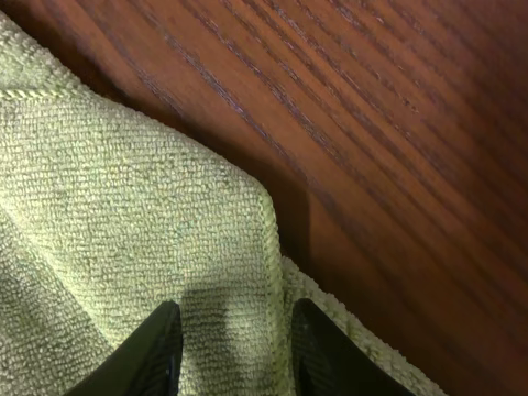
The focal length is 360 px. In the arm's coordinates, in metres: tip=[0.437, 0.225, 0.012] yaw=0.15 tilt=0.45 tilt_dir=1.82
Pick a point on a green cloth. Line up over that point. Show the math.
Green cloth: pixel (70, 218)
Spot straight below the gripper: (231, 327)
Offset right in the picture ≈ -0.042 m
Offset up in the picture ≈ 0.029 m
Picture right, in the arm's axes = (cos(yaw), sin(yaw)) = (cos(0.15), sin(0.15)) = (0.989, 0.149)
Picture up, in the arm's axes = (-sin(yaw), cos(yaw)) = (-0.149, 0.989)
Move = offset right × picture right + offset up × picture up = -0.042 × (0.989, 0.149) + 0.029 × (-0.149, 0.989) = (-0.046, 0.022) m
Goal = tip + move = (0.437, 0.225) + (-0.046, 0.022) = (0.391, 0.247) m
Length of the move = √((-0.046)² + 0.022²) = 0.051 m
Already lined up (within 0.02 m)? 0.051 ≥ 0.02, so no
